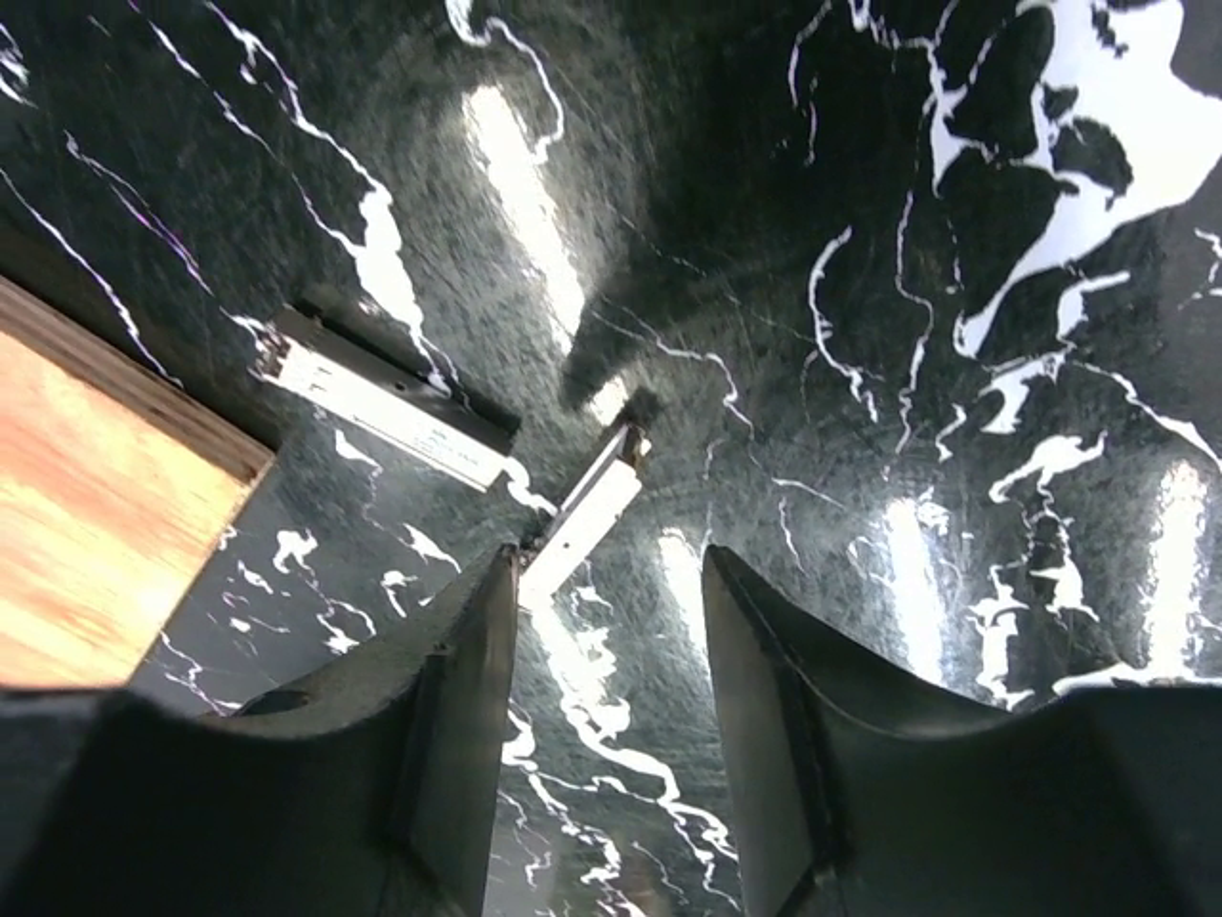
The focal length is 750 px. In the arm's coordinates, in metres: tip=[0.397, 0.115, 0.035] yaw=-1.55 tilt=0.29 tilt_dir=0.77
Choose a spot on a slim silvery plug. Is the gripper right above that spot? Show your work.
Slim silvery plug: pixel (585, 507)
Going straight down, the gripper lands at: (626, 505)
Offset right in the image ≈ -0.009 m
Offset up in the image ≈ -0.003 m
Image right, in the arm's axes = (cos(yaw), sin(yaw)) = (cos(-1.55), sin(-1.55)) = (0.021, -1.000)
Image up, in the arm's axes = (-sin(yaw), cos(yaw)) = (1.000, 0.021)
Move = offset right · image right + offset up · image up = -0.009 · (0.021, -1.000) + (-0.003) · (1.000, 0.021) = (-0.003, 0.009) m
Goal = tip + move = (0.397, 0.115) + (-0.003, 0.009) = (0.394, 0.124) m
Distance to move = √((-0.003)² + 0.009²) = 0.009 m
Lined up (within 0.02 m)? 0.009 < 0.02, so yes
